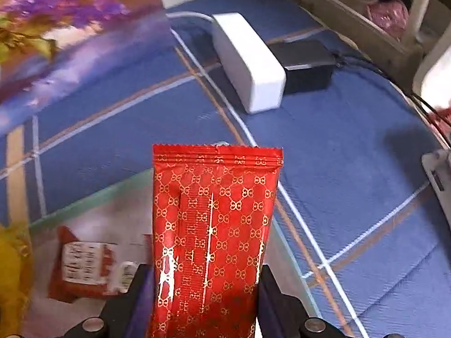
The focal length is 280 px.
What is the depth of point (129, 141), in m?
0.256
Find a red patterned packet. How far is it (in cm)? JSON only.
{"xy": [211, 241], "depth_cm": 11.3}
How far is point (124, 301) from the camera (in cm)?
9.0
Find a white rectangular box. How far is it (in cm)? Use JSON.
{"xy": [248, 62], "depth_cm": 21.4}
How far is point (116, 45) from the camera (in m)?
0.276
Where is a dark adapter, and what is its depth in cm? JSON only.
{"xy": [305, 67], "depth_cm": 22.2}
